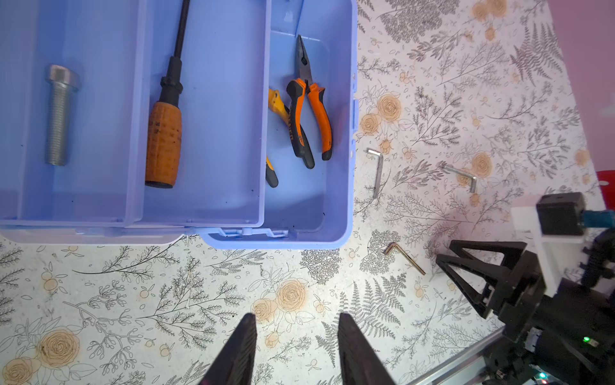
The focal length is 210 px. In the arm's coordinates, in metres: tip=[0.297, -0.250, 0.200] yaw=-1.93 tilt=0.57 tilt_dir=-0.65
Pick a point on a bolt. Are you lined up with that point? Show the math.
Bolt: pixel (60, 116)
Spot straight below the gripper: (269, 254)
Error right in the image ≈ -0.146 m
Error up in the image ≈ 0.108 m
Image right, in the arm's axes = (cos(yaw), sin(yaw)) = (cos(-1.93), sin(-1.93)) = (-0.352, -0.936)
Image up, in the arm's axes = (-sin(yaw), cos(yaw)) = (0.936, -0.352)
Move = error right × image right + error up × image up = -0.146 × (-0.352, -0.936) + 0.108 × (0.936, -0.352) = (0.152, 0.099) m
Target = tip + move = (0.297, -0.250) + (0.152, 0.099) = (0.449, -0.151) m
Distance to move = √(0.152² + 0.099²) = 0.181 m
Lined up (within 0.02 m)? 0.181 ≥ 0.02, so no
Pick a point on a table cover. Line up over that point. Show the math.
Table cover: pixel (199, 300)
Spot straight below the gripper: (269, 254)
Error right in the image ≈ -0.085 m
Error up in the image ≈ -0.049 m
Image right, in the arm's axes = (cos(yaw), sin(yaw)) = (cos(-1.93), sin(-1.93)) = (-0.352, -0.936)
Image up, in the arm's axes = (-sin(yaw), cos(yaw)) = (0.936, -0.352)
Move = error right × image right + error up × image up = -0.085 × (-0.352, -0.936) + (-0.049) × (0.936, -0.352) = (-0.016, 0.097) m
Target = tip + move = (0.297, -0.250) + (-0.016, 0.097) = (0.281, -0.153) m
Distance to move = √((-0.016)² + 0.097²) = 0.098 m
Lined up before the move (within 0.02 m)? 0.098 ≥ 0.02, so no
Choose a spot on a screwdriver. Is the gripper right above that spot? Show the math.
Screwdriver: pixel (163, 140)
Spot straight below the gripper: (269, 254)
Error right in the image ≈ -0.091 m
Error up in the image ≈ 0.104 m
Image right, in the arm's axes = (cos(yaw), sin(yaw)) = (cos(-1.93), sin(-1.93)) = (-0.352, -0.936)
Image up, in the arm's axes = (-sin(yaw), cos(yaw)) = (0.936, -0.352)
Move = error right × image right + error up × image up = -0.091 × (-0.352, -0.936) + 0.104 × (0.936, -0.352) = (0.129, 0.049) m
Target = tip + move = (0.297, -0.250) + (0.129, 0.049) = (0.426, -0.201) m
Distance to move = √(0.129² + 0.049²) = 0.138 m
Lined up (within 0.02 m)? 0.138 ≥ 0.02, so no
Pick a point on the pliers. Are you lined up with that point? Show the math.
Pliers: pixel (320, 113)
Spot straight below the gripper: (269, 254)
Error right in the image ≈ 0.062 m
Error up in the image ≈ 0.171 m
Image right, in the arm's axes = (cos(yaw), sin(yaw)) = (cos(-1.93), sin(-1.93)) = (-0.352, -0.936)
Image up, in the arm's axes = (-sin(yaw), cos(yaw)) = (0.936, -0.352)
Move = error right × image right + error up × image up = 0.062 × (-0.352, -0.936) + 0.171 × (0.936, -0.352) = (0.138, -0.118) m
Target = tip + move = (0.297, -0.250) + (0.138, -0.118) = (0.435, -0.368) m
Distance to move = √(0.138² + (-0.118)²) = 0.182 m
Lined up (within 0.02 m)? 0.182 ≥ 0.02, so no
